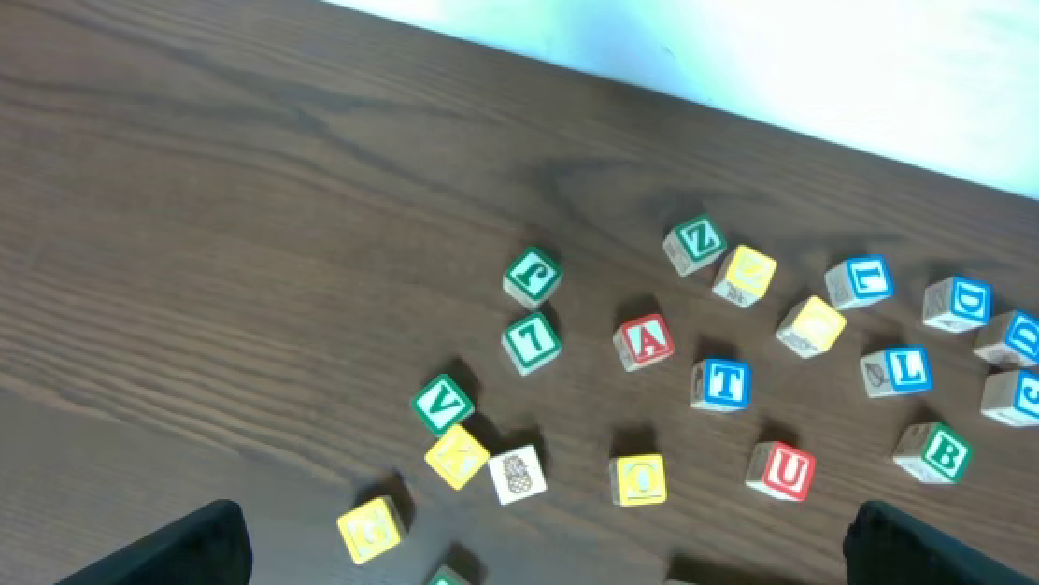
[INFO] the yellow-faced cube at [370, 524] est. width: 35 mm
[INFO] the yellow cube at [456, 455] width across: 30 mm
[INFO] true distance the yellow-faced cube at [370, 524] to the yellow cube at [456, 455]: 65 mm
